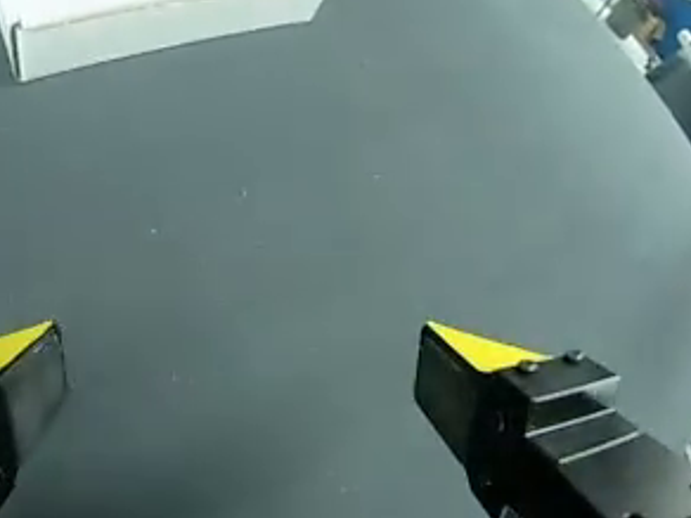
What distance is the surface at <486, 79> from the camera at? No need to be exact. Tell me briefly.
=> About 38 centimeters.
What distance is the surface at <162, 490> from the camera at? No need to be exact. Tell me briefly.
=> About 17 centimeters.
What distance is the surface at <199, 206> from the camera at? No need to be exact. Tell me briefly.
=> About 23 centimeters.
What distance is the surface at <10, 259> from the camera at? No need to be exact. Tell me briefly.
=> About 17 centimeters.
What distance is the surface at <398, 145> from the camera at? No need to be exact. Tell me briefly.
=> About 30 centimeters.
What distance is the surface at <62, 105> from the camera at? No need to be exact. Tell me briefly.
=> About 21 centimeters.
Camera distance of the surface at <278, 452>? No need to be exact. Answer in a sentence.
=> It's roughly 20 centimeters from the lens.
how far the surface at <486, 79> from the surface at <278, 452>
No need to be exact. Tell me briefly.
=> Best guess: 33 centimeters.
